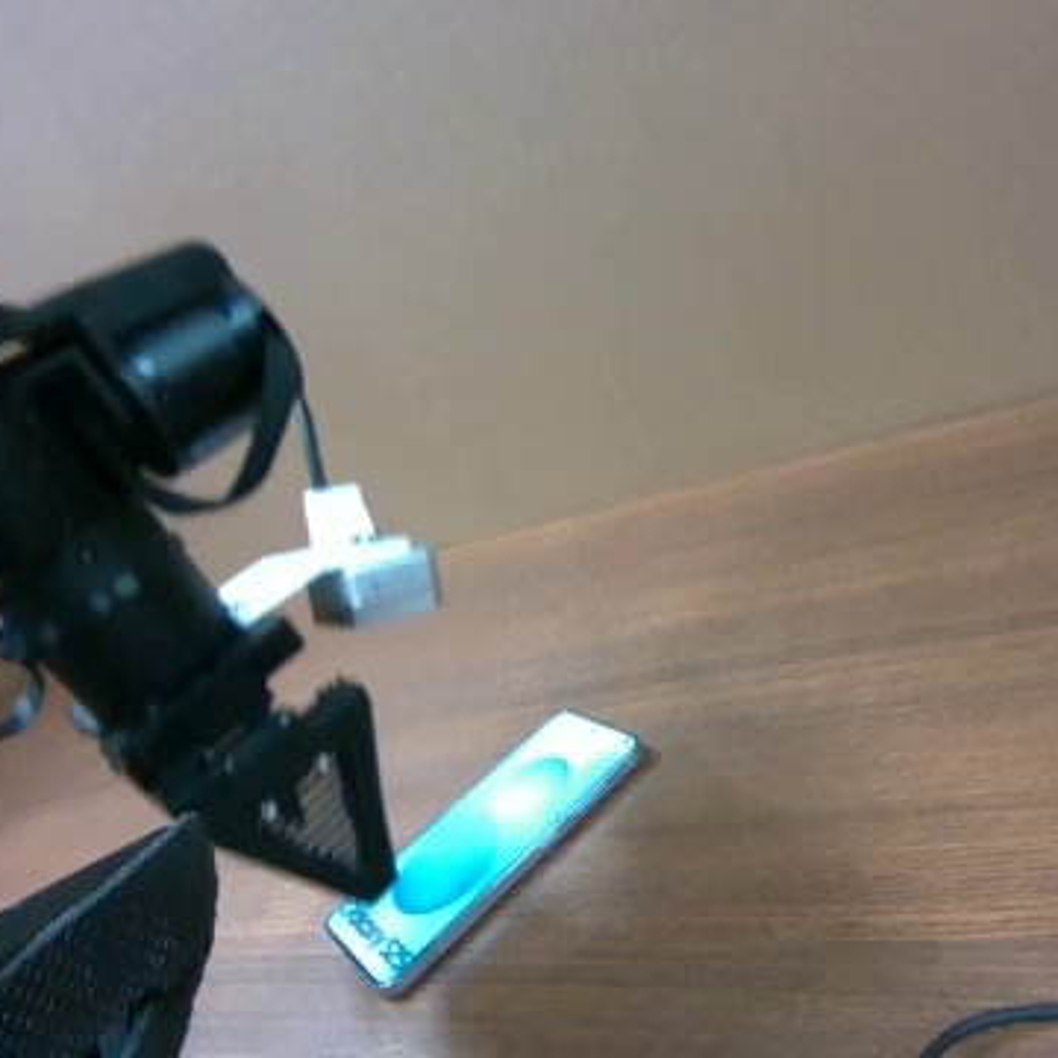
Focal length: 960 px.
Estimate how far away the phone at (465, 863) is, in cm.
39.3
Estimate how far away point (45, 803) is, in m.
0.65
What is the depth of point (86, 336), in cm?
29.6
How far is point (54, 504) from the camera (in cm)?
28.9
